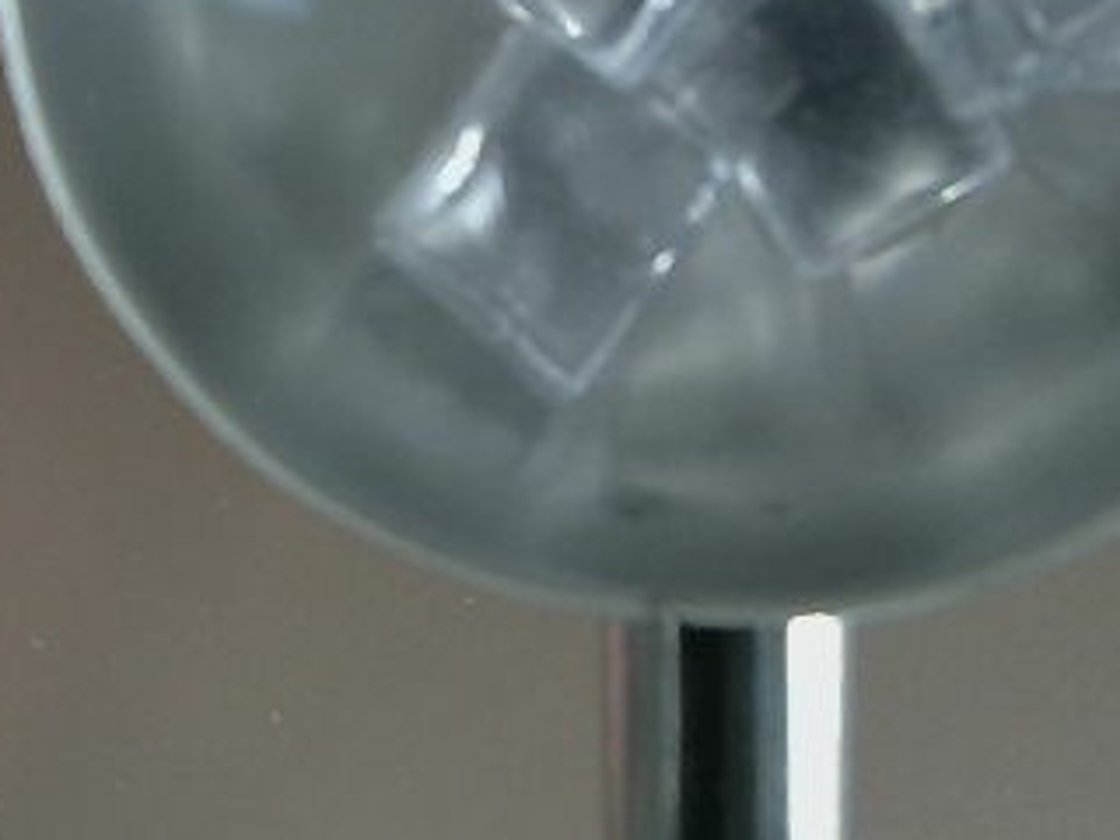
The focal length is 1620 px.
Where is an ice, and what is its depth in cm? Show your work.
Pixel: (558, 194)
Edge pixels: (468, 316), (635, 91)
Span in the image = √((635 - 468)² + (316 - 91)²) = 280 px
Actual span ≈ 1.9 cm
Depth = focal length · actual span / span in the image = 1620 · 1.9 / 280 = 11.0 cm
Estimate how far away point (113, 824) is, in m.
0.34
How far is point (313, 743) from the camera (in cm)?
33.6
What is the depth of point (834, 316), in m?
0.11
